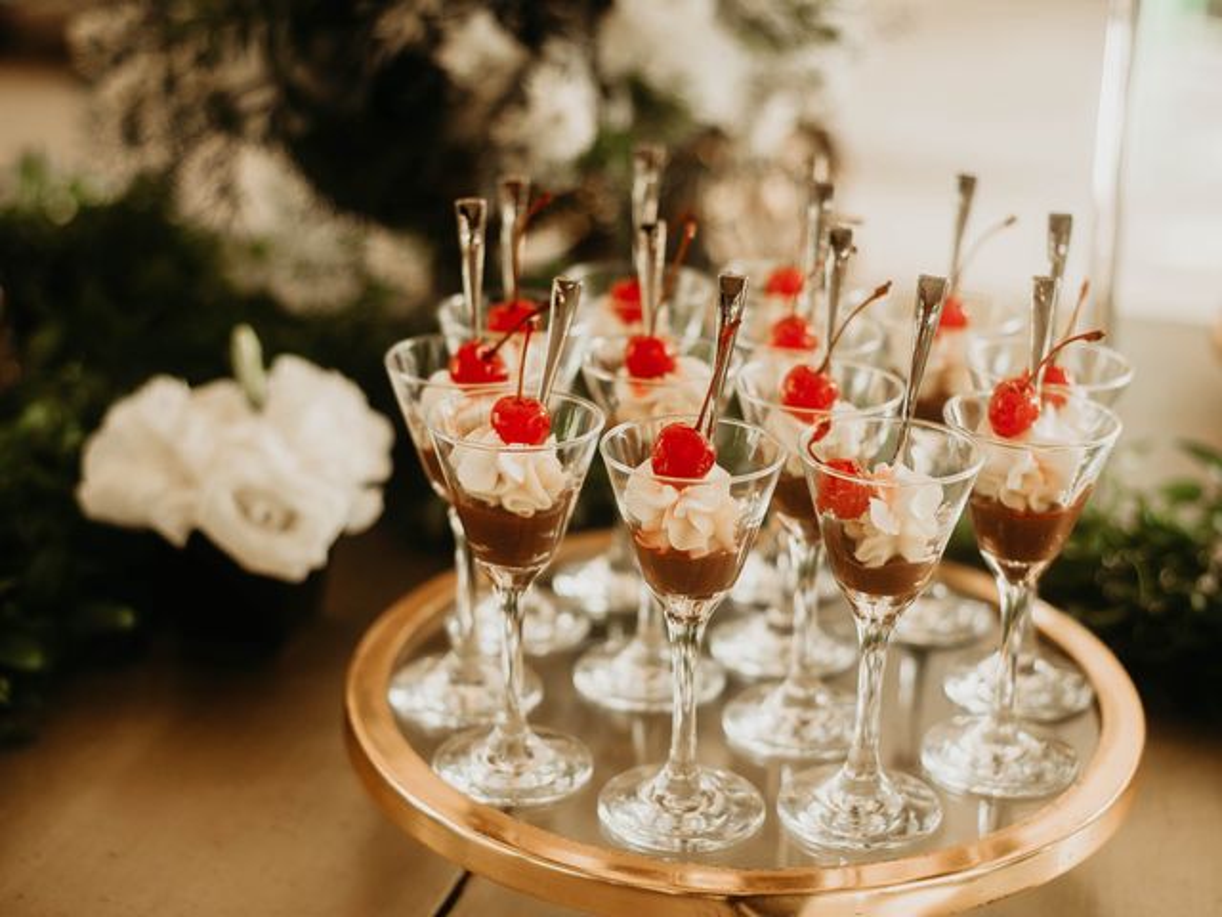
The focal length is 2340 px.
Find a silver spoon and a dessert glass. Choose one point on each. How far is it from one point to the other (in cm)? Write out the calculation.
Silver spoon: at (921, 348), depth ≈ 60.2 cm
Dessert glass: at (686, 606), depth ≈ 61.6 cm
Gap across the image ≈ 9.0 cm
Depth gap = 61.6 − 60.2 = 1.4 cm
Straight-line distance = √(gap across the image² + depth gap²) = √(9.0² + 1.4²) = 9.1 cm
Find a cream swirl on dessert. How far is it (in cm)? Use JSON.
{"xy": [684, 512], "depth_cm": 59.0}
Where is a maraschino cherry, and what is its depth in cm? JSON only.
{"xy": [820, 379], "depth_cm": 65.6}
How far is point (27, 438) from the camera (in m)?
0.78
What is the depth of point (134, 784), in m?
0.69
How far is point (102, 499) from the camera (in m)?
0.73
